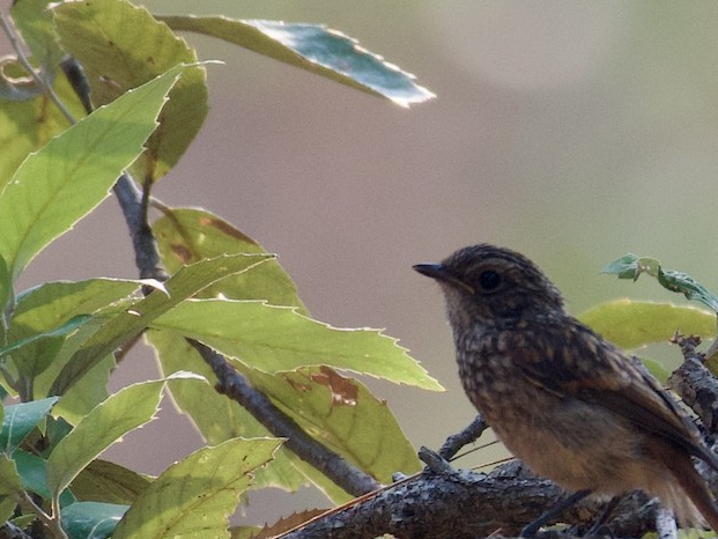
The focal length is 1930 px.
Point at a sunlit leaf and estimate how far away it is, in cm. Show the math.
Location: (312, 54)
Opposite edges: (160, 19), (431, 93)
Size in the image = √((431 − 160)² + (93 − 19)²) = 281 px
Physical size ≈ 7.8 cm
Depth = focal length × physical size / size in the image = 1930 × 7.8 / 281 = 53.6 cm
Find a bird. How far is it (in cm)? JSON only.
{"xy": [577, 400], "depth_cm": 52.6}
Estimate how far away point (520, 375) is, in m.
0.543
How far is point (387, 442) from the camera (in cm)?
52.3
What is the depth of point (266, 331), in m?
0.452
